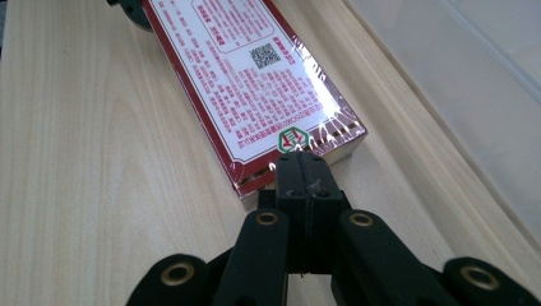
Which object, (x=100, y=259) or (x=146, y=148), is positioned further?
(x=146, y=148)

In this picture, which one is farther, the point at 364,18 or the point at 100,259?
the point at 364,18

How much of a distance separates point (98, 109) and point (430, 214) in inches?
7.02

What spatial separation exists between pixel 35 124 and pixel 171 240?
0.107 meters

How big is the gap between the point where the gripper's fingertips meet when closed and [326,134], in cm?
2.0

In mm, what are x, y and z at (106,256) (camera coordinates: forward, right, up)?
(119, -71, -45)

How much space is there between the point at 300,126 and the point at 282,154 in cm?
2.3

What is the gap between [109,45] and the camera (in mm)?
178

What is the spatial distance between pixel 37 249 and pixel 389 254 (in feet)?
0.474

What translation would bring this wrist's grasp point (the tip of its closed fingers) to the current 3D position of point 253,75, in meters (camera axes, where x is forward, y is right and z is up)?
(0.010, -0.016, 0.041)

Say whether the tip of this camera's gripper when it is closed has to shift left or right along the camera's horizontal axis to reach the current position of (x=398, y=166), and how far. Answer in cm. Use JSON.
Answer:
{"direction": "right", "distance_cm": 5.3}

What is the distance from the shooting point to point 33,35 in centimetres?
18.5

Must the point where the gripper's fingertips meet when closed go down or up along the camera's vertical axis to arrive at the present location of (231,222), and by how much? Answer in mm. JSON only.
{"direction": "down", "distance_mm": 24}

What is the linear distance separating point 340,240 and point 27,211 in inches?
5.72

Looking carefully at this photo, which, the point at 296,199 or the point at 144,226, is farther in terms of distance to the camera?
the point at 144,226

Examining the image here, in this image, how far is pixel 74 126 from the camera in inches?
5.93

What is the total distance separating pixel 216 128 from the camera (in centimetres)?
11.5

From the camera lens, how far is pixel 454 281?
53 mm

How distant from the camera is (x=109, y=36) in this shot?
0.599 ft

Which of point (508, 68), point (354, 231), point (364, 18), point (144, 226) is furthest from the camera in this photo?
point (364, 18)

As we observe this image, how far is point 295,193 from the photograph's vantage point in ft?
0.244

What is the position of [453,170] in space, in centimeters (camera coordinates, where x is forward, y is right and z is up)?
(13.1, 8.7, -0.8)

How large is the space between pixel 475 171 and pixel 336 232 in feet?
0.325

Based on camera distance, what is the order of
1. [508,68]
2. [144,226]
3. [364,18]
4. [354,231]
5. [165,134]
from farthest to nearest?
[364,18] → [165,134] → [144,226] → [508,68] → [354,231]

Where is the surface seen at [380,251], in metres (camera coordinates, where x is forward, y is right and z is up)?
(0.057, 0.023, -0.020)

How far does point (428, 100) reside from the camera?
144 millimetres

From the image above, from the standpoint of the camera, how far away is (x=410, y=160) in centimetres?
13.4
